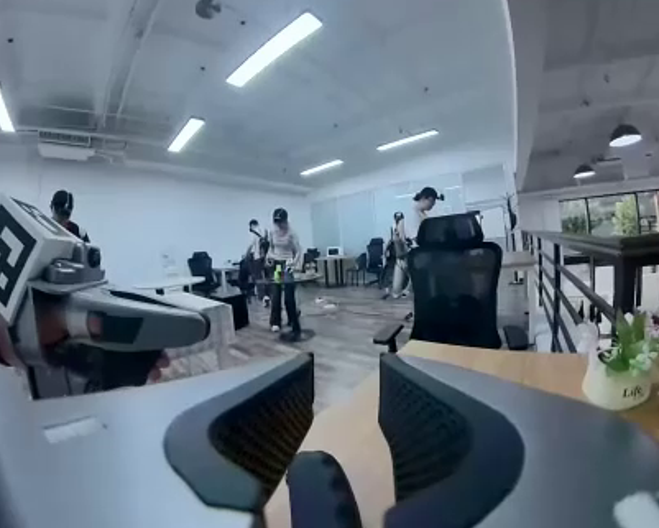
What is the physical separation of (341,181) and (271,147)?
1.89m

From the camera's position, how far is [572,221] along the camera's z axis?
13.975 feet

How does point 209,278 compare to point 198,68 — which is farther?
point 209,278

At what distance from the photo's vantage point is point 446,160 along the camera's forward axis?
4.48 metres

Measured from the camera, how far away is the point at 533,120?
178.2cm

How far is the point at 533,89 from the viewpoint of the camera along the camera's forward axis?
127.5cm

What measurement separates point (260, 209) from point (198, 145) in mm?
2061

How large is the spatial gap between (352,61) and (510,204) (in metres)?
3.71

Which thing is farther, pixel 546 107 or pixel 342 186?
pixel 342 186

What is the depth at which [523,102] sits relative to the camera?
4.908 feet

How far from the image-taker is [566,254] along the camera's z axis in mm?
4784

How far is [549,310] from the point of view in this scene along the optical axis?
1823 mm

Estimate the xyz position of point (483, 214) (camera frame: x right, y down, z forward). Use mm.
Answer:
(3052, -923, 4274)

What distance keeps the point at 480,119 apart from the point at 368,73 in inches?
110.91

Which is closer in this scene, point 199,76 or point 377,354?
point 377,354

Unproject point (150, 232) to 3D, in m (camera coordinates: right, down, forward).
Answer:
(-3.379, -0.503, 4.138)

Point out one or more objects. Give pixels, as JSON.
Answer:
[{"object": "case", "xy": [322, 517]}]

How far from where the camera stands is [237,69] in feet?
6.03
